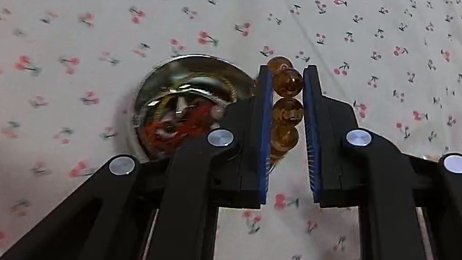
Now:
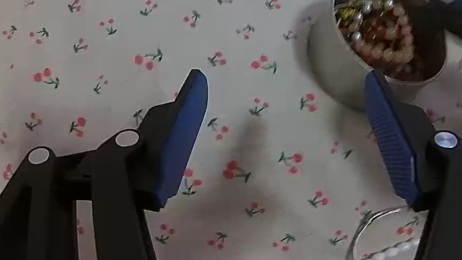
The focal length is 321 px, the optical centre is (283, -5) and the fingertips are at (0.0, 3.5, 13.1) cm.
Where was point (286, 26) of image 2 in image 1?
[103, 123]
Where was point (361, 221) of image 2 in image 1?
out of view
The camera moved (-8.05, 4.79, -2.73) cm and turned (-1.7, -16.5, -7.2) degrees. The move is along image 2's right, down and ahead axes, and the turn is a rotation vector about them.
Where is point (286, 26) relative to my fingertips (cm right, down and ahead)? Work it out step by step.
In image 1: (103, 123)
Lens distortion: too large to triangulate
Estimated depth ≈ 24.7 cm
Right of the camera = (x − centre x) × depth / focal length = (286 − 283) × 24.7 / 321 = 0.2 cm
Down from the camera = (y − centre y) × depth / focal length = (26 − (-5)) × 24.7 / 321 = 2.4 cm
From the fingertips = (right, down, depth) − fingertips = (0.2, 2.4, 24.7) − (0.0, 3.5, 13.1) = (0.2, -1.1, 11.6) cm
Would closing now pinch that exact spot? no
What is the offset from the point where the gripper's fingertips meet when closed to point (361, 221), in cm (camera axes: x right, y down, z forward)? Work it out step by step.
In image 1: out of view, so can't triangulate
Estimated depth ≈ 16.6 cm
Right of the camera ≈ 5.1 cm
Down from the camera ≈ 14.7 cm
From the fingertips = (right, down, depth) − fingertips = (5.1, 14.7, 16.6) − (0.0, 3.5, 13.1) = (5.1, 11.2, 3.5) cm
Would closing now pinch that exact spot? no
